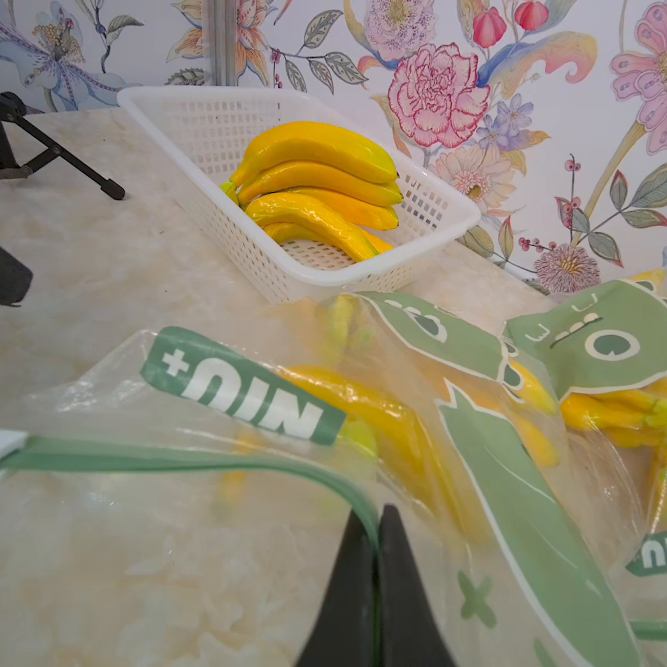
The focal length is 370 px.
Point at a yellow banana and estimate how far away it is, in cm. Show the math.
Position in the image: (303, 140)
Opposite edges: (244, 154), (385, 151)
Apparent size = √((385 - 244)² + (154 - 151)²) = 141 px
True size ≈ 16.4 cm
Distance = focal length · true size / apparent size = 370 · 16.4 / 141 = 43.0 cm
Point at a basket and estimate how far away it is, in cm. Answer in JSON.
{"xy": [203, 123], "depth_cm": 46.2}
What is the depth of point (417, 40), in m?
0.535
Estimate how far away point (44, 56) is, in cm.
52.6
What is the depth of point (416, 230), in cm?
48.3
